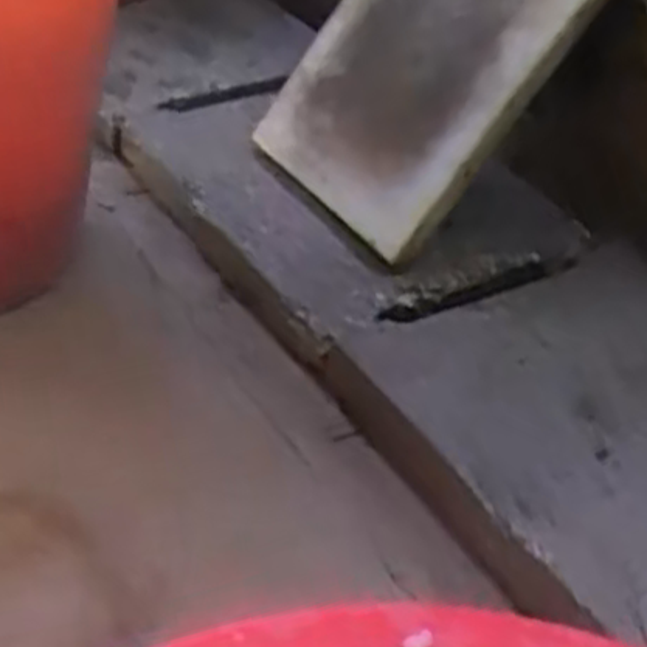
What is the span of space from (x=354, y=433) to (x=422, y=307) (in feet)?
0.567

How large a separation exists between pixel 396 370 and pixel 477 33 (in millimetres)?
393

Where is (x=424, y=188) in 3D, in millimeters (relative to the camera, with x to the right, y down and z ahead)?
(107, -144, 1164)

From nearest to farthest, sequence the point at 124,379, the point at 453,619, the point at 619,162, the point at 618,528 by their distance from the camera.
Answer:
the point at 453,619, the point at 618,528, the point at 124,379, the point at 619,162

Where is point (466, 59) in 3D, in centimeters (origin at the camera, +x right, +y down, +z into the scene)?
(15.5, -28.6, 118.4)

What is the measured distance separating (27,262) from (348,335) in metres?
0.499

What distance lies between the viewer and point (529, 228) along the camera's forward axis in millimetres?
1364

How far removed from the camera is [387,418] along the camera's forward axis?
3.429ft

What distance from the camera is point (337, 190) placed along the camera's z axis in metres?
1.248

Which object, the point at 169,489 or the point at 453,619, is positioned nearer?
the point at 453,619

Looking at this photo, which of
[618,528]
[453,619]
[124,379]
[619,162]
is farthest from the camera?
[619,162]

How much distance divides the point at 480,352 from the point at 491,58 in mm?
322

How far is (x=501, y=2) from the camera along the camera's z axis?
1.167 meters

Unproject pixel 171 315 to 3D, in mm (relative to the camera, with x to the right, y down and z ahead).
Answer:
(-163, -8, 1165)

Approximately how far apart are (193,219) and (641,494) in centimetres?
62.4

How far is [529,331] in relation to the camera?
1.104m

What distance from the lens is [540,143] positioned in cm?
130.7

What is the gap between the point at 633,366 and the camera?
3.498 ft

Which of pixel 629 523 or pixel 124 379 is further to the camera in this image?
pixel 124 379

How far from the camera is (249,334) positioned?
1.145m

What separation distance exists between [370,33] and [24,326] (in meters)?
0.504

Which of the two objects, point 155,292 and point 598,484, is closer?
point 598,484

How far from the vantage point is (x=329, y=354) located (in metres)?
1.095
